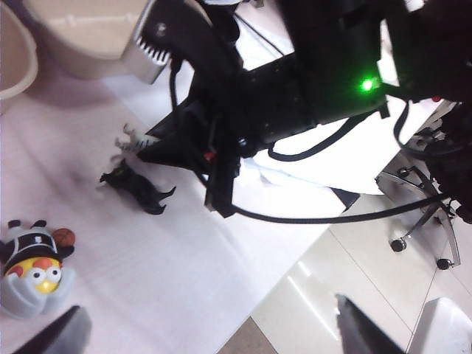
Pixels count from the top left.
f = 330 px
Question: From the jaws, how far left or right is the rounded doll at (33, 276)?
[1] left by 10.8 cm
[2] right by 10.8 cm
Answer: [1] left by 10.8 cm

Question: How far do the fingertips need to slide left or right to match up with the black cat doll at (138, 188)?
[1] left by 7.6 cm
[2] right by 7.6 cm
Answer: [1] left by 7.6 cm

Question: how far forward must the claw go to be level with the black cat doll at (138, 188)
[1] 30.7 cm
[2] 16.8 cm
Answer: [2] 16.8 cm

Question: What's the along-axis gap between the gripper tips and the rounded doll at (33, 276)?
[1] 12.9 cm
[2] 7.1 cm
Answer: [2] 7.1 cm

